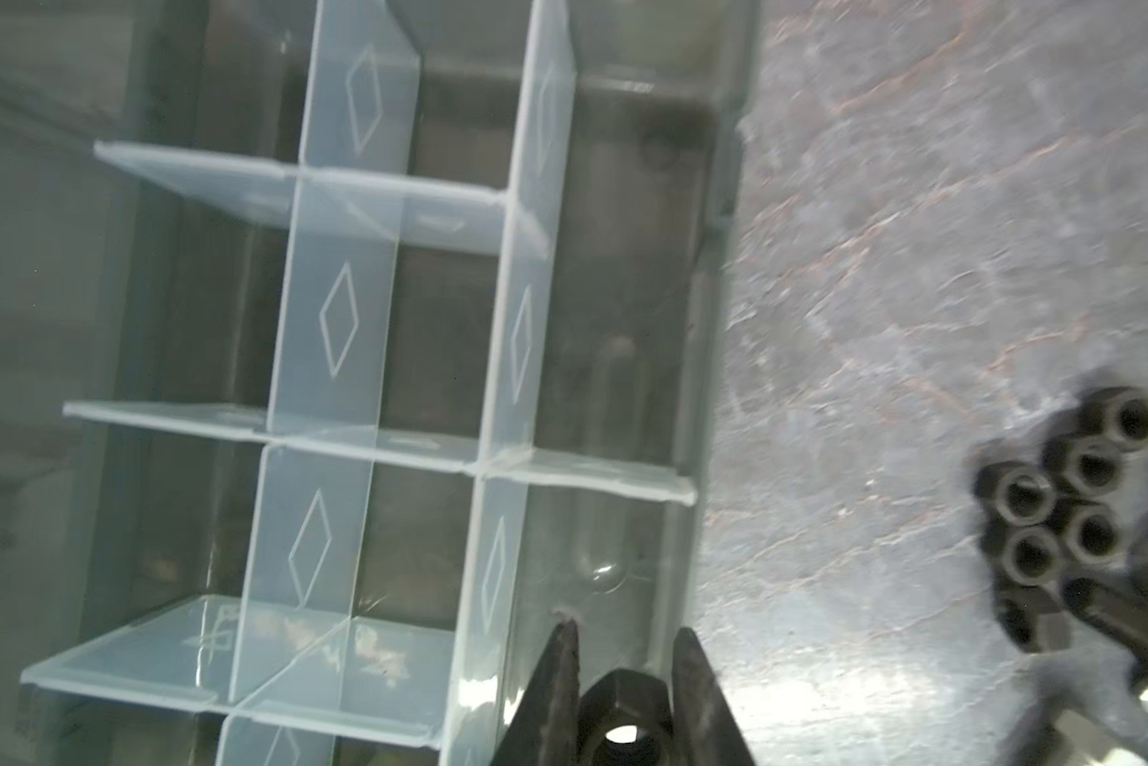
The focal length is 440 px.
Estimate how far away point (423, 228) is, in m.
0.156
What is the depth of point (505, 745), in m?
0.064
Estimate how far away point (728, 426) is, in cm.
17.7
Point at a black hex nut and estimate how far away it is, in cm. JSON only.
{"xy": [1123, 413], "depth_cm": 17.2}
